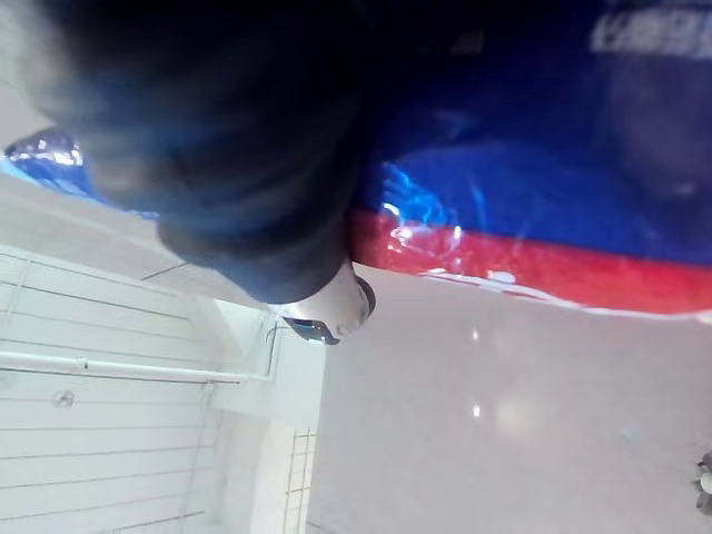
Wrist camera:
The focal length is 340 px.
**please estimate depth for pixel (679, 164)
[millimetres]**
61mm

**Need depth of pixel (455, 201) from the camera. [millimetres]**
89mm

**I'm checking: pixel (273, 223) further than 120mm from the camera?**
No

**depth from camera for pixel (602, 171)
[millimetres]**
68mm

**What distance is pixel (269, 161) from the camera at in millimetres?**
61mm

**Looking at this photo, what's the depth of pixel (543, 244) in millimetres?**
77mm

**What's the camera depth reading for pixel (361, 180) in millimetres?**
97mm

